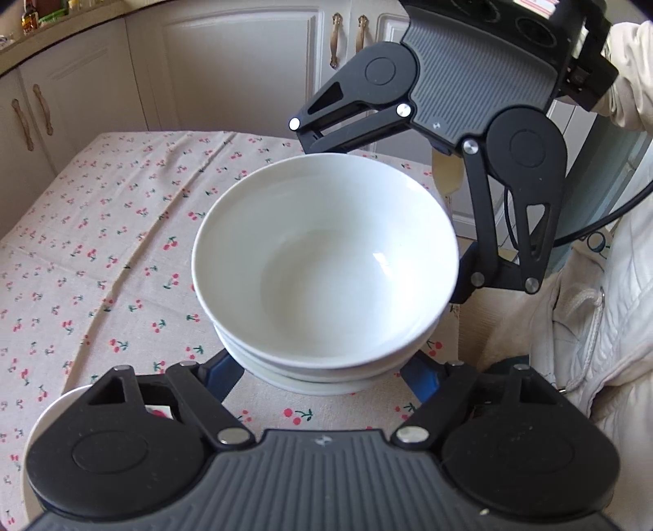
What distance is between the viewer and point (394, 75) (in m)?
0.143

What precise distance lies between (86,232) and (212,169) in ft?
0.557

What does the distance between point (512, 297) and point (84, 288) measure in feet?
1.524

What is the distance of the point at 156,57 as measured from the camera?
59.0 cm

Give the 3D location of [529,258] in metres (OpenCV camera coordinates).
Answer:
(0.115, -0.009, 0.141)

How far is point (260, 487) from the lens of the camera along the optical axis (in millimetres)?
44

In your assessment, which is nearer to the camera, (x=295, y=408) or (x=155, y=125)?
(x=295, y=408)

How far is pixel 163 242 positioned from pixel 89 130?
646 mm

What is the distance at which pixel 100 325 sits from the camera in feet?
0.673

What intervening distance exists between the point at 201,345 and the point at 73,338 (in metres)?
0.133

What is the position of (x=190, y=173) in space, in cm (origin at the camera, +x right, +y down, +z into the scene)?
(-15.8, -11.9, 32.3)

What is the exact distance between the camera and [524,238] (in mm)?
136

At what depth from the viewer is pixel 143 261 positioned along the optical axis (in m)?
0.247

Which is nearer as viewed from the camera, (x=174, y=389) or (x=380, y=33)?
(x=174, y=389)

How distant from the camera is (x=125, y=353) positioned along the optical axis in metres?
0.195

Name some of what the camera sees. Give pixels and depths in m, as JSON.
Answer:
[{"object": "cherry tablecloth", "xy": [102, 265], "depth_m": 0.244}]

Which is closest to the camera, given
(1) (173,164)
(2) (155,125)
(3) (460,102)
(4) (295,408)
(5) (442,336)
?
(3) (460,102)

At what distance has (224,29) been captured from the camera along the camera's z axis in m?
0.527
